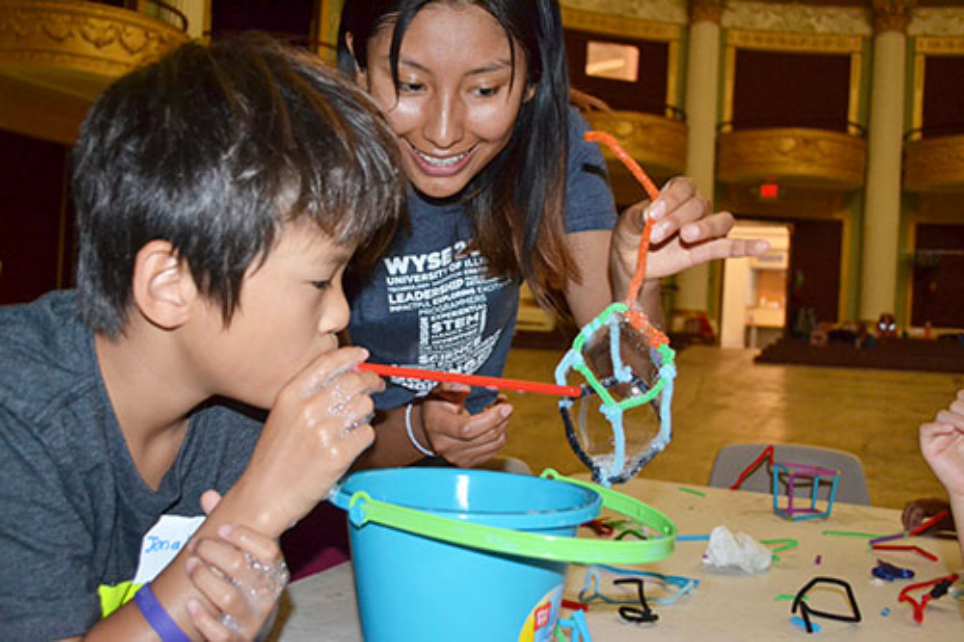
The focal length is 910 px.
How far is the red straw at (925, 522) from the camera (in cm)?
145.9
